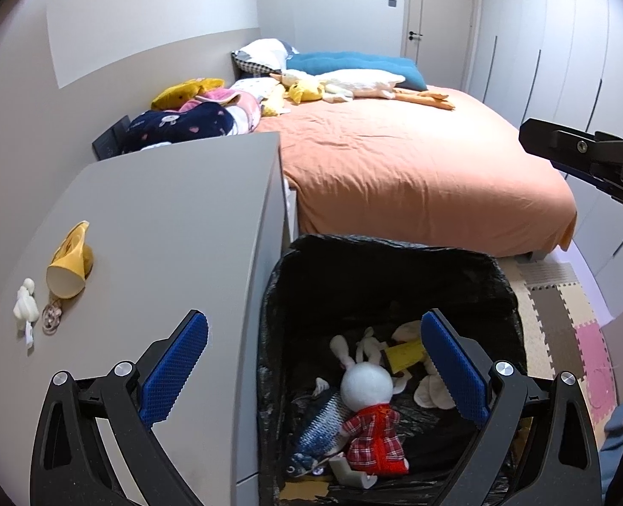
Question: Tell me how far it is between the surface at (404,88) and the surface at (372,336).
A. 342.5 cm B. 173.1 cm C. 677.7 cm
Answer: B.

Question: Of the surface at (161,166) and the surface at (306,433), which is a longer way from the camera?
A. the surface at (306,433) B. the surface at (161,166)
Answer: B.

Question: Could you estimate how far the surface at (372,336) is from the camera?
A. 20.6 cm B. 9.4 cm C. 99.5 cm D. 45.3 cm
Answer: D.

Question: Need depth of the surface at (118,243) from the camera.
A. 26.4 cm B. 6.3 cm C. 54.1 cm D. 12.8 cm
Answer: A.

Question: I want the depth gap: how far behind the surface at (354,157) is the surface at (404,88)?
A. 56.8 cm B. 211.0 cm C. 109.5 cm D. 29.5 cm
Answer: A.

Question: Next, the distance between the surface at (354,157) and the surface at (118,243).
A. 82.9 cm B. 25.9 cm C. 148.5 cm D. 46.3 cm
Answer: A.

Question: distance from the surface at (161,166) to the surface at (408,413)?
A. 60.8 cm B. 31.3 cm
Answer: A.

